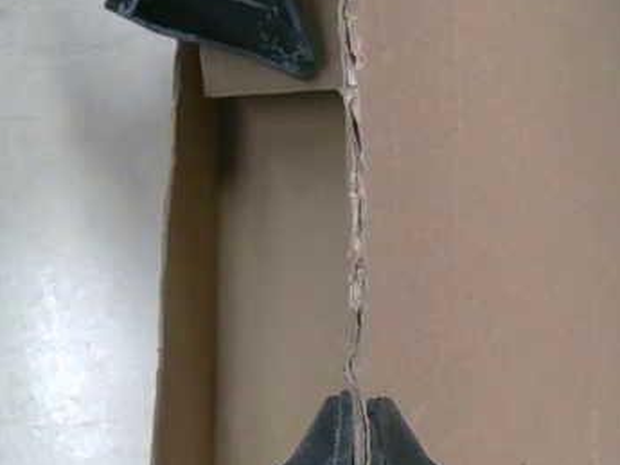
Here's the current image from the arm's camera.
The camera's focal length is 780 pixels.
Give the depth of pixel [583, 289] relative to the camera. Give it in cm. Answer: 22.0
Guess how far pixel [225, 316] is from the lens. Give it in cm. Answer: 35.5
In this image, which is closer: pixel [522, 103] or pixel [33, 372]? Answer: pixel [522, 103]
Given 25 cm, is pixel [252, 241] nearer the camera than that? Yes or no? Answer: No
